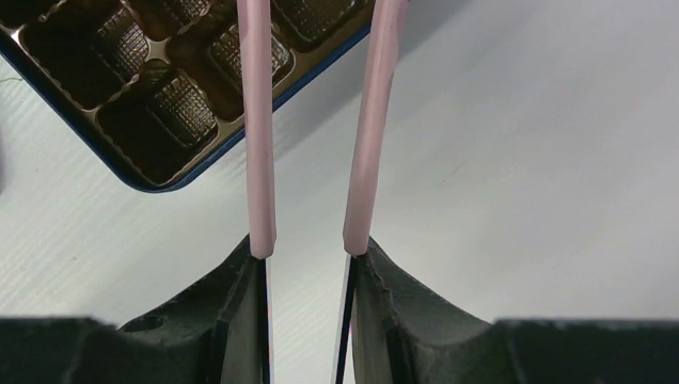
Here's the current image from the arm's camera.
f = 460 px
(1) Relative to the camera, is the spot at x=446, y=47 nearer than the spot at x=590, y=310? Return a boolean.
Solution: true
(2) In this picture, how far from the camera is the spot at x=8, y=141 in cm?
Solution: 24.4
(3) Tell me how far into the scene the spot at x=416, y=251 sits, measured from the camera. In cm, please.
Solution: 27.1
